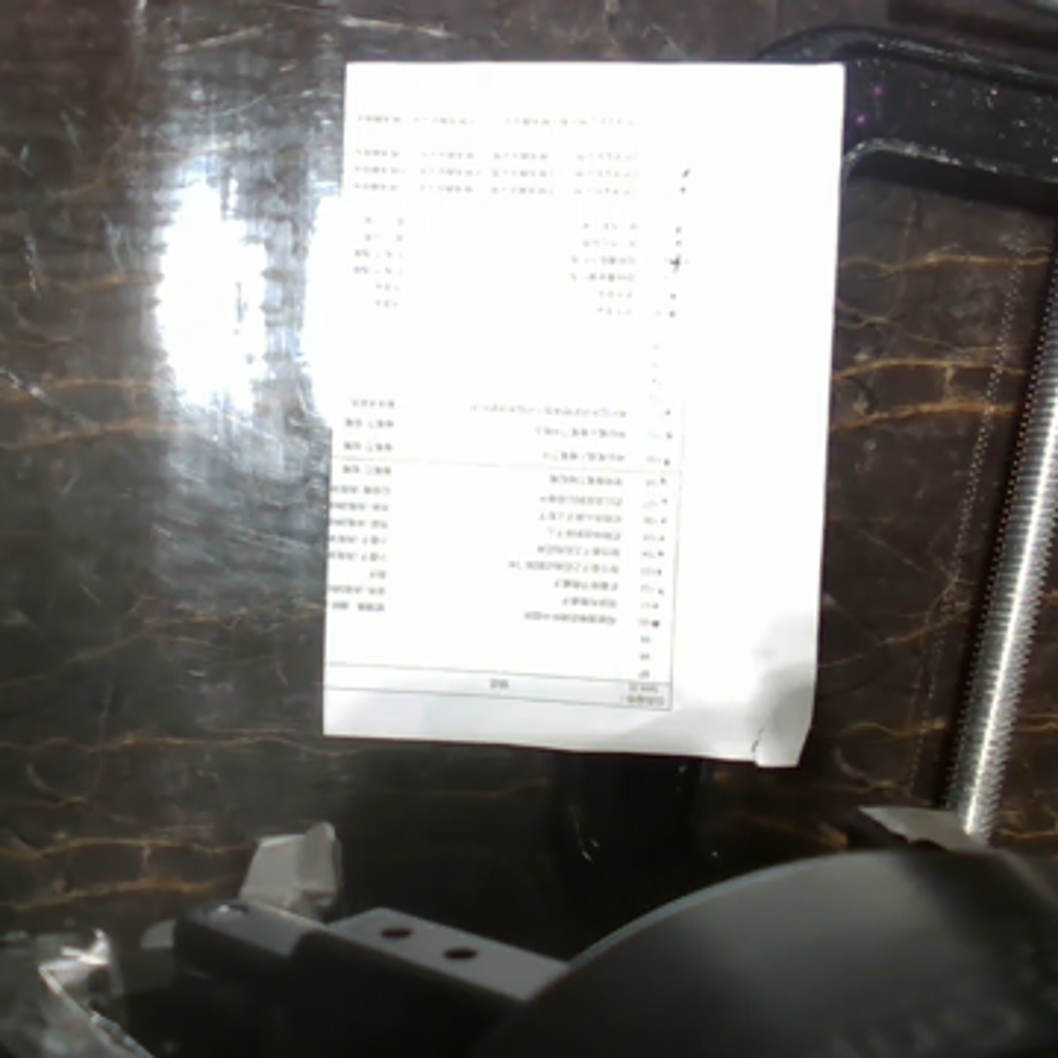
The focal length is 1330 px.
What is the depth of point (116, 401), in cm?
42.4
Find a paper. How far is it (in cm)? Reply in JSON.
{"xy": [580, 395], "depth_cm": 41.5}
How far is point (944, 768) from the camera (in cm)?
42.5
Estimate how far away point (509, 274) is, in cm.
41.7
